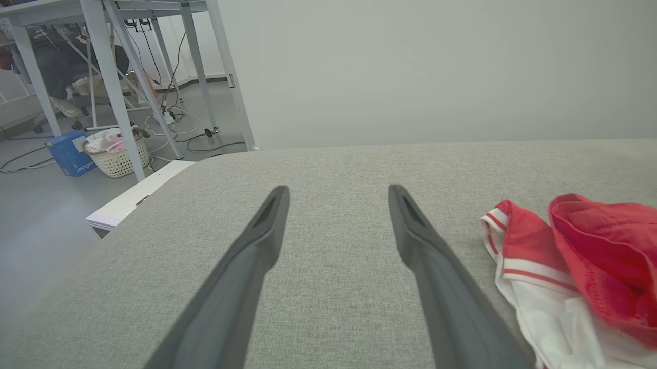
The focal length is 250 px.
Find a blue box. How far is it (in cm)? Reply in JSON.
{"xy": [74, 160], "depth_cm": 122.2}
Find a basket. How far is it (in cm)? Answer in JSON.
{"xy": [113, 162], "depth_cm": 113.9}
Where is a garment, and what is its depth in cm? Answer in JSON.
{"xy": [573, 341], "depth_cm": 15.2}
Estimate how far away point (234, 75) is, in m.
0.647
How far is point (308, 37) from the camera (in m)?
0.567
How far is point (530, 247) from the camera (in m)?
0.195
